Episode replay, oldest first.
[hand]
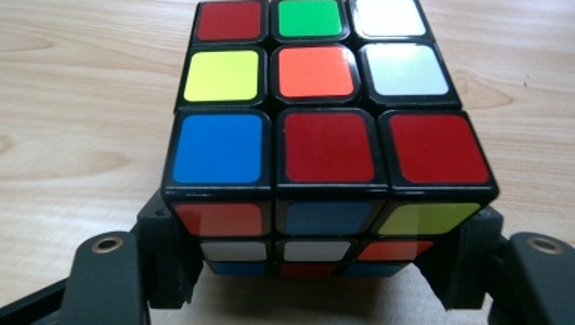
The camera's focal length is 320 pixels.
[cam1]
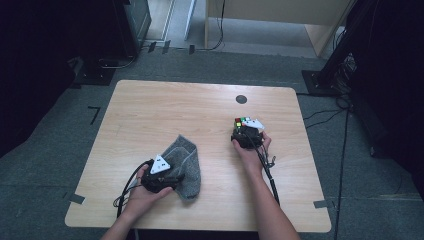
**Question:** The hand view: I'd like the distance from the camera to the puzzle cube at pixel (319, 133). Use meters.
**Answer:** 0.060 meters.

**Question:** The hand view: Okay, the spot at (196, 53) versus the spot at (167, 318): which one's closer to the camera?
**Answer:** The spot at (196, 53).

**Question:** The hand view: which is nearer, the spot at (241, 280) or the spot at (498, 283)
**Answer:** The spot at (498, 283).

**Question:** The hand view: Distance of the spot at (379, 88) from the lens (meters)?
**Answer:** 0.066 meters.

